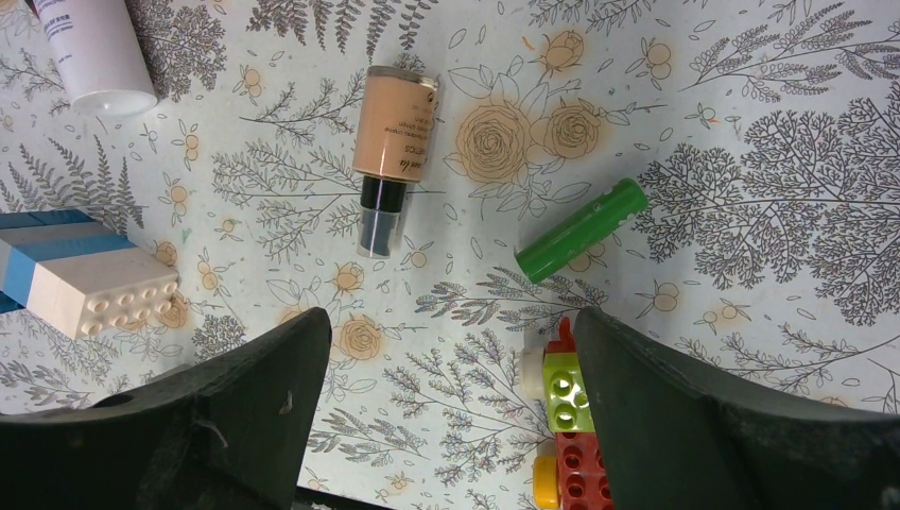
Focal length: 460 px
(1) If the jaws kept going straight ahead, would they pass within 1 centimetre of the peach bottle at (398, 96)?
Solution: no
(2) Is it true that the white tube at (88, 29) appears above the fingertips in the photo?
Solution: yes
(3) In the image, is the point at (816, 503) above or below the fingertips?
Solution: below
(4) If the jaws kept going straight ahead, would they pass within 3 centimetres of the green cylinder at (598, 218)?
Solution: no
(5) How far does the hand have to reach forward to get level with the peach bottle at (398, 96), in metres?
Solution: 0.118 metres
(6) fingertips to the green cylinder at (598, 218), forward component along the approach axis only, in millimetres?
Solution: 75 millimetres
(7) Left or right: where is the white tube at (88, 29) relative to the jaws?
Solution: left
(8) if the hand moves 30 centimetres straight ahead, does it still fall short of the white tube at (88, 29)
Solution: no
